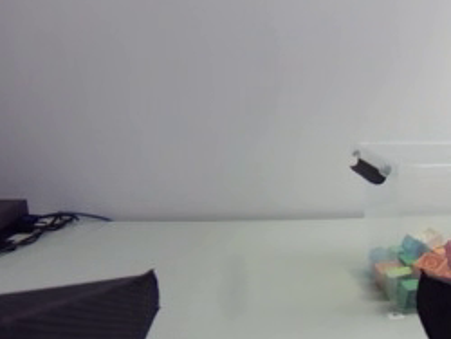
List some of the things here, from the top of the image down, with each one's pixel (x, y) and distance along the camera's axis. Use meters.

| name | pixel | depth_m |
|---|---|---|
| colorful toy block | [433, 262] | 0.430 |
| colorful toy block | [406, 289] | 0.436 |

